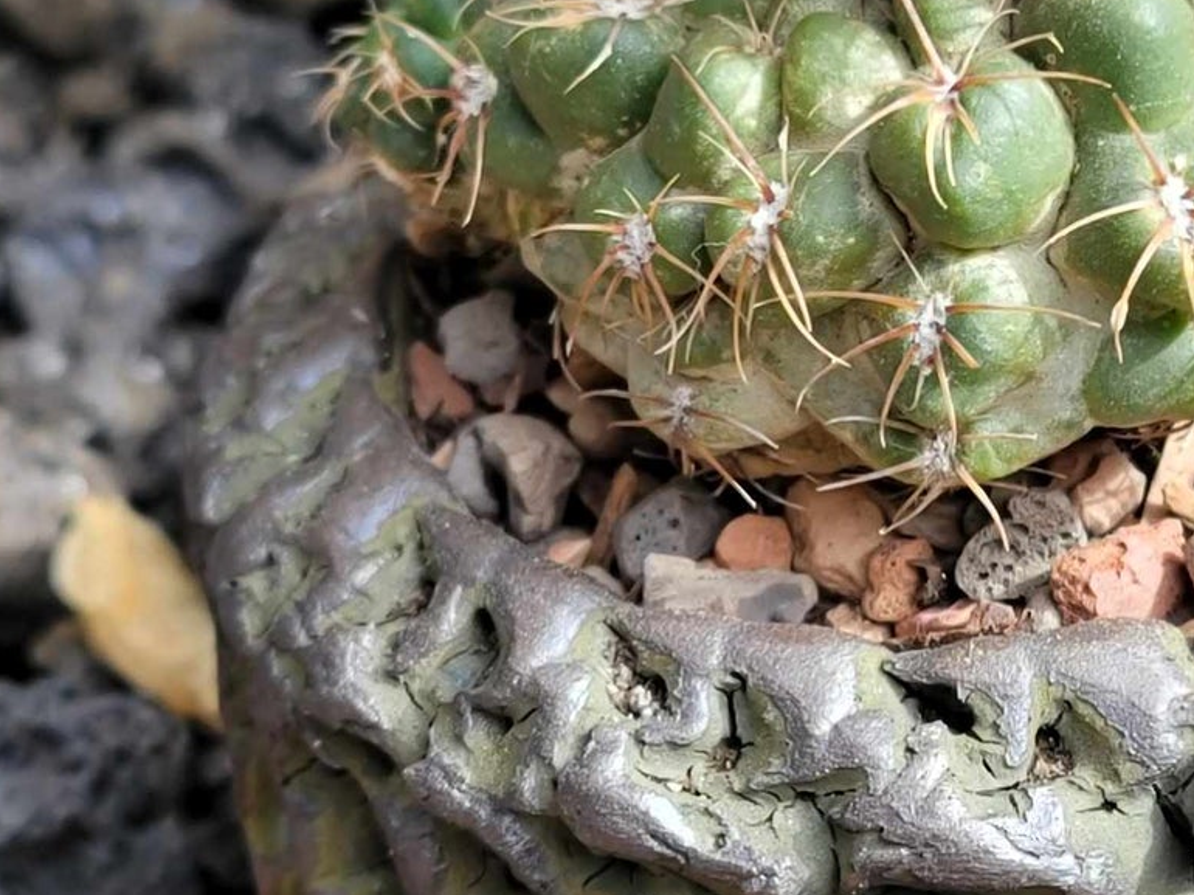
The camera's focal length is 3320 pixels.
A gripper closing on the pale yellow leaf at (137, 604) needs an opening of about 1.0 cm.
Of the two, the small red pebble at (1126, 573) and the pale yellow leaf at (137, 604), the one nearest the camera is the small red pebble.
